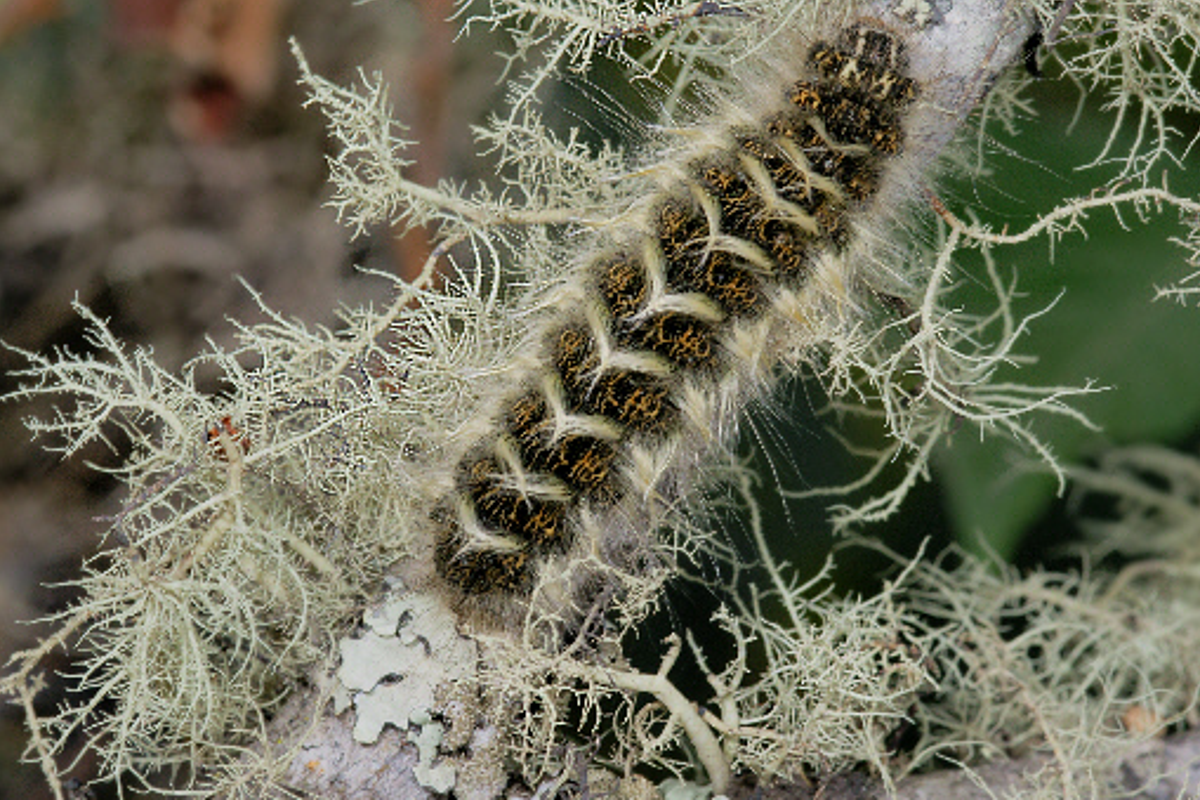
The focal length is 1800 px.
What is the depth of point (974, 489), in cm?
19.5
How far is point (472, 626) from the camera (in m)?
0.149
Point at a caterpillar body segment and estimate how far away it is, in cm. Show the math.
Position in the image: (670, 324)
Endpoints: (458, 593), (897, 41)
Apparent size = sqrt((897 - 458)^2 + (593 - 41)^2) = 705 px
Physical size: about 5.8 cm
Distance = focal length * physical size / apparent size = 1800 * 5.8 / 705 = 14.8 cm
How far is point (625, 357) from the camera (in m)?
0.146
